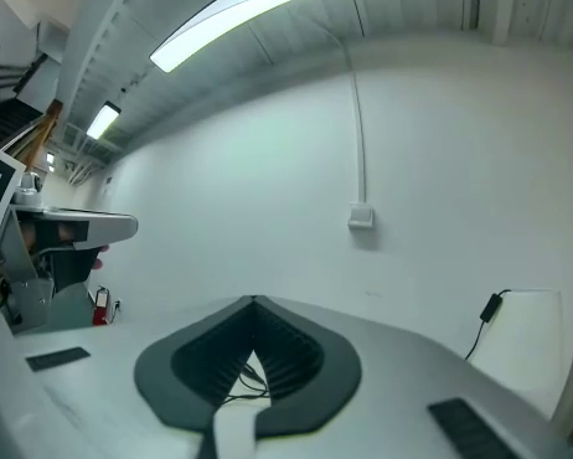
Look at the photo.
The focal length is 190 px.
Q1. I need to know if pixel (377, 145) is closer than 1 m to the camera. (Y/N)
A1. Y.

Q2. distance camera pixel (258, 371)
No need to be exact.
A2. About 0.54 m.

